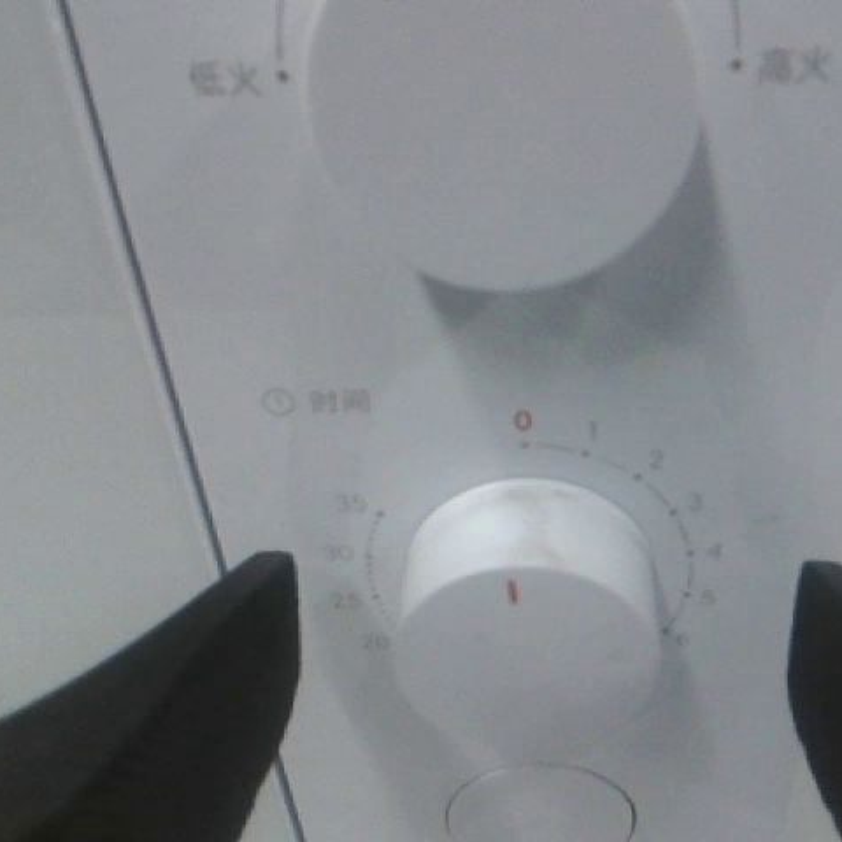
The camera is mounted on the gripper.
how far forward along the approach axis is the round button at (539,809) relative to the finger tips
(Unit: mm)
23 millimeters
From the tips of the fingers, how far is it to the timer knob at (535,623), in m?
0.006 meters
